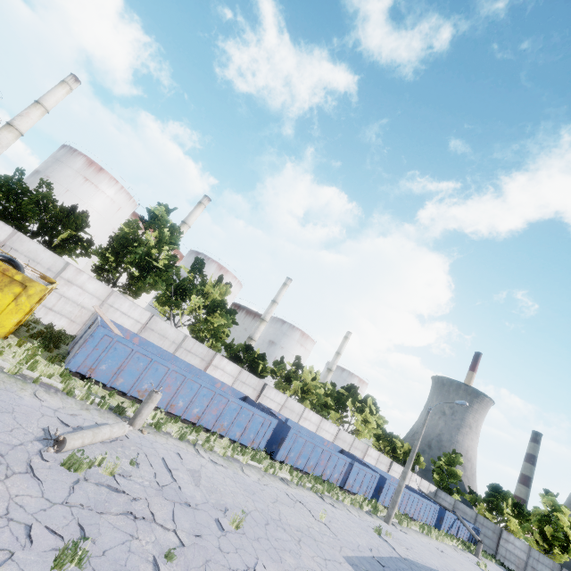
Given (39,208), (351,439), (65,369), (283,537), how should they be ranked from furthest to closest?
(351,439) > (39,208) > (65,369) > (283,537)

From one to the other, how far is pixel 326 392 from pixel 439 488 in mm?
27690

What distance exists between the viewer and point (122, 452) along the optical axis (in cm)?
872

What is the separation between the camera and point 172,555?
590 centimetres

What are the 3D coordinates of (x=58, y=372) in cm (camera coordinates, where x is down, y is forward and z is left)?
(346, 1134, 902)

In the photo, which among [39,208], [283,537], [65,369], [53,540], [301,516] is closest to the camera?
[53,540]

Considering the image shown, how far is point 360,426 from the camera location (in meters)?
37.9

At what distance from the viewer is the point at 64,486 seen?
6.12 metres

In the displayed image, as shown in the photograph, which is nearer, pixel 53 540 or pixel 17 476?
pixel 53 540

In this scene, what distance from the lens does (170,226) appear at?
2317 cm

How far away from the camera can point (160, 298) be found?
25922 mm

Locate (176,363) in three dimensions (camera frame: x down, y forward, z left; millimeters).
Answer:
(5076, 18562, 7106)

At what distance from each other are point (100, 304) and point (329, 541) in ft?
58.5

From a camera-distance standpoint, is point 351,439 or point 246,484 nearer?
point 246,484

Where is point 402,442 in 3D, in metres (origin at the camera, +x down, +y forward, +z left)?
(22.41, 40.62, -16.69)

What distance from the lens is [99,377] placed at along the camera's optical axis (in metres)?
12.6

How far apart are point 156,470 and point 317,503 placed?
10538 millimetres

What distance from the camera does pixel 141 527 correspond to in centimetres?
634

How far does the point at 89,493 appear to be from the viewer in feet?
20.9

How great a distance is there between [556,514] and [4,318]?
5915 centimetres

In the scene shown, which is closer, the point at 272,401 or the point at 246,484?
the point at 246,484

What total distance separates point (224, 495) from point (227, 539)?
2391 millimetres

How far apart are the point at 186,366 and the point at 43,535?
14.4m
